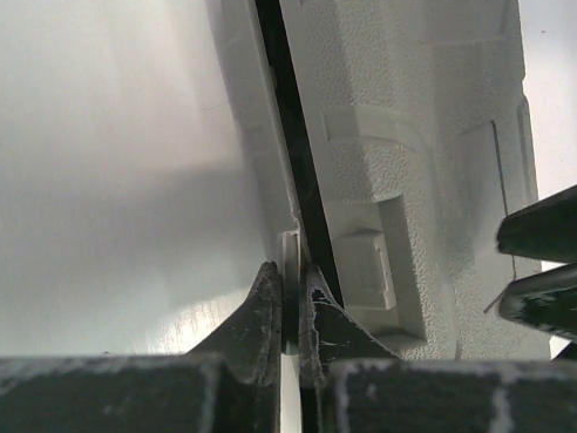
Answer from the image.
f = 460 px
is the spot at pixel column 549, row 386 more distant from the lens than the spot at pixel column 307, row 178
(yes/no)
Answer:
No
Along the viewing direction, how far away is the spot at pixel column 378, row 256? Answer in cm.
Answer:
13.1
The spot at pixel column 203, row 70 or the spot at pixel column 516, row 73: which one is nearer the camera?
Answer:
spot at pixel column 203, row 70
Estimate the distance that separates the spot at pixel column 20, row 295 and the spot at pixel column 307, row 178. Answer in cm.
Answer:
8.5
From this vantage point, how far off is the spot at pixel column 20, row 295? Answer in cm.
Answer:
12.1
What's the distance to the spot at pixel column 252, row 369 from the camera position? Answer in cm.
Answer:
7.2
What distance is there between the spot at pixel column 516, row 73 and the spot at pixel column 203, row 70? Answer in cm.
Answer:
12.1
